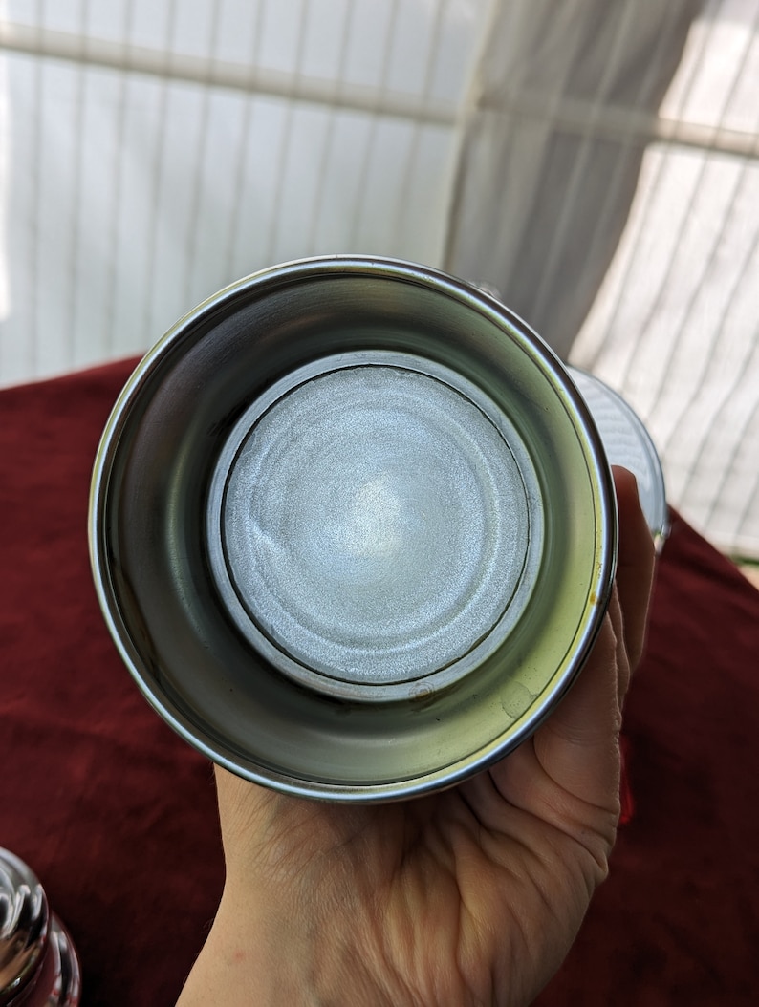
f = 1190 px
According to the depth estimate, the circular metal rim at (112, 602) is 8 in from the camera.
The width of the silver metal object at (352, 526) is 4 in.
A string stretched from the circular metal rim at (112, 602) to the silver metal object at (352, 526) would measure 2 in.
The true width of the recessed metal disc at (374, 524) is 3 in.
